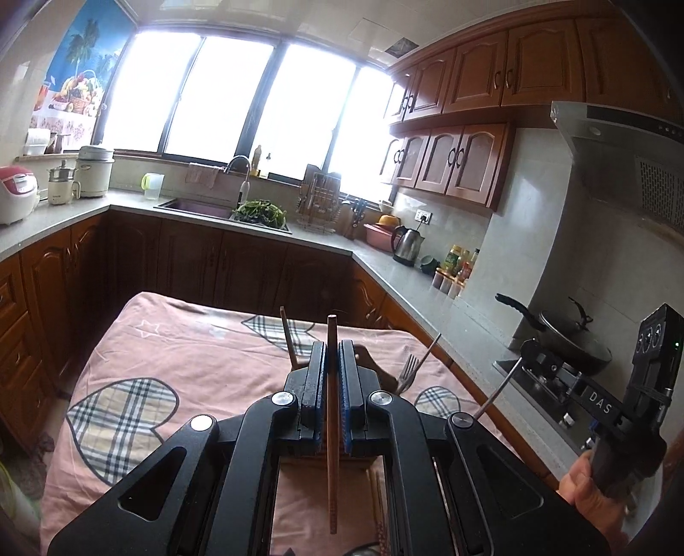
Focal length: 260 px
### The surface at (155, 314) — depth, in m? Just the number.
0.5

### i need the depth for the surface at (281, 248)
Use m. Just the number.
1.4

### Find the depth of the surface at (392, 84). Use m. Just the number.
1.6

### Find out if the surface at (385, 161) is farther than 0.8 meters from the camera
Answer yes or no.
Yes.

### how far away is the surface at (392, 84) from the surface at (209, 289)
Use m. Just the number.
2.0

